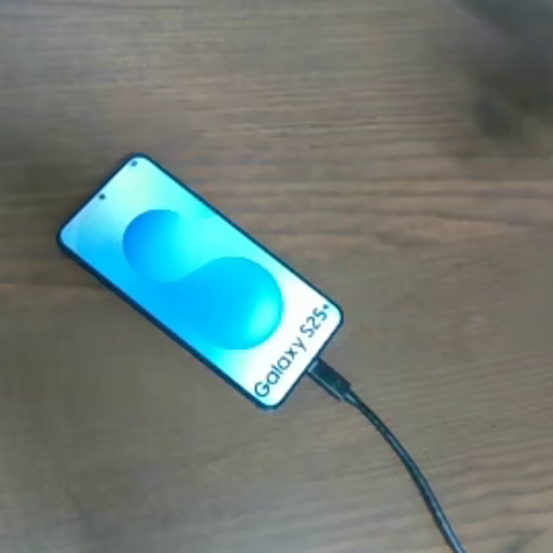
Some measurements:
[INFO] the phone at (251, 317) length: 6.1 in.
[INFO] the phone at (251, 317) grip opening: 2.9 in.
